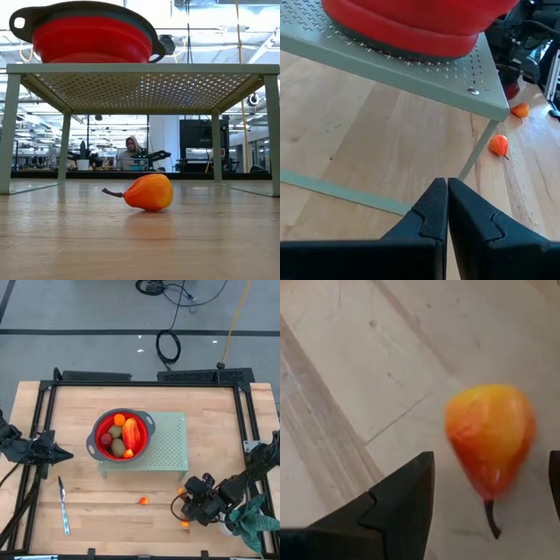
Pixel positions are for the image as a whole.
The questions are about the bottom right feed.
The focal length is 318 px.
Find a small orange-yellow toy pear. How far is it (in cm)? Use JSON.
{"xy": [487, 436], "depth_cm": 10.0}
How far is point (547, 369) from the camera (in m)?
0.121
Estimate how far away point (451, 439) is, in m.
0.106
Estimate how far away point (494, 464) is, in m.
0.100
